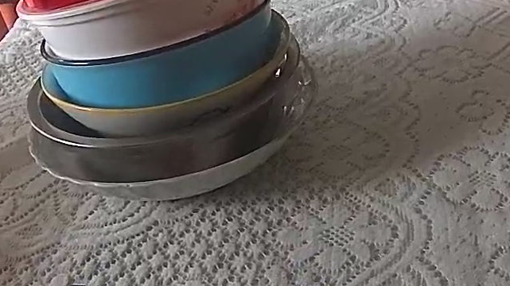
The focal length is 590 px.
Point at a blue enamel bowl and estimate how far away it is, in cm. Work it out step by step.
Location: (200, 66)
Opposite edges: (58, 88), (270, 27)
Span in pixels = sqrt((270 - 58)^2 + (88 - 27)^2) = 221 px
Physical span ≈ 12.5 cm
Depth = focal length * physical span / span in pixels = 590 * 12.5 / 221 = 33.4 cm
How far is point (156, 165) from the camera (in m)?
0.319
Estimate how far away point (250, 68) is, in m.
0.318
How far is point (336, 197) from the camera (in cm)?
33.2
